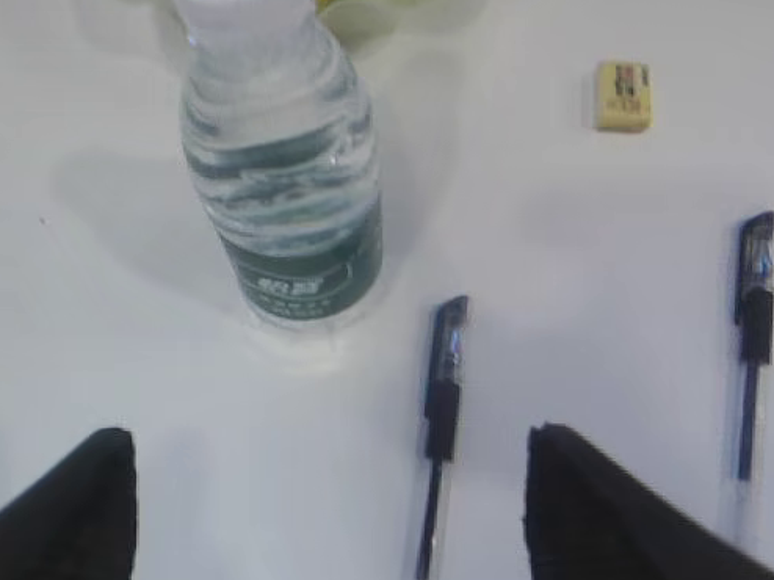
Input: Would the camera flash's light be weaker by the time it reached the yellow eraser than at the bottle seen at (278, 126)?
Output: yes
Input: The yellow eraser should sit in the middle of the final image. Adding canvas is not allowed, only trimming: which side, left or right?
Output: left
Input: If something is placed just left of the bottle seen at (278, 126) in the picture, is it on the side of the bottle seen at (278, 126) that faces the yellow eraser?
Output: no
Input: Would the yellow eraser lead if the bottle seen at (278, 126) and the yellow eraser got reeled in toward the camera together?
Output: no
